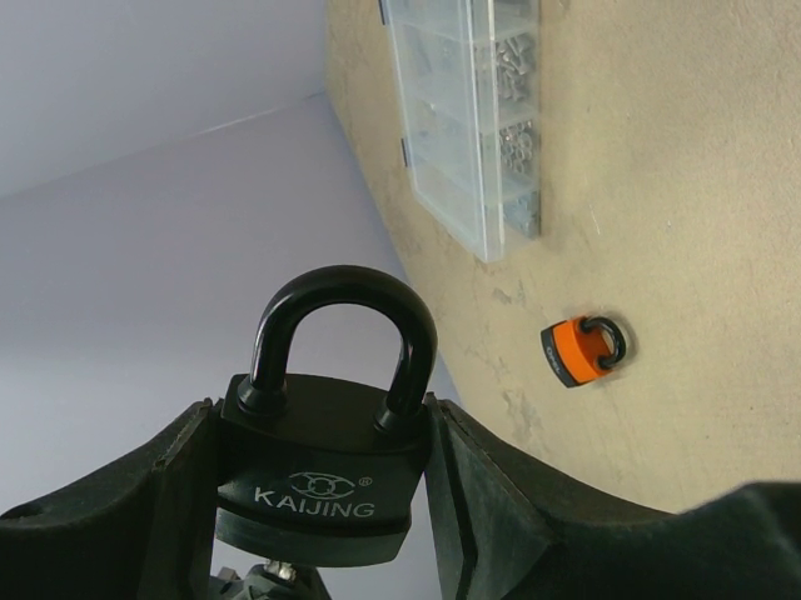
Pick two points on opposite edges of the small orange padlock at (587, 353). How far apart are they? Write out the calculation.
Actual size ≈ 4.1 cm
Edge pixels: (573, 319), (597, 378)
Size in the image = √((597 − 573)² + (378 − 319)²) = 64 px
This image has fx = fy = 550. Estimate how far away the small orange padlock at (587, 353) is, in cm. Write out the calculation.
Depth = focal length × actual size ÷ size in the image = 550 × 4.1 ÷ 64 = 35.2 cm
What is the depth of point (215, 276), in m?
0.819
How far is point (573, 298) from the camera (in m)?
0.377
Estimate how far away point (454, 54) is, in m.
0.323
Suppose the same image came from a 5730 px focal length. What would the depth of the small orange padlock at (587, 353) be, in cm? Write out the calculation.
Depth = focal length × actual size ÷ size in the image = 5730 × 4.1 ÷ 64 = 367.1 cm
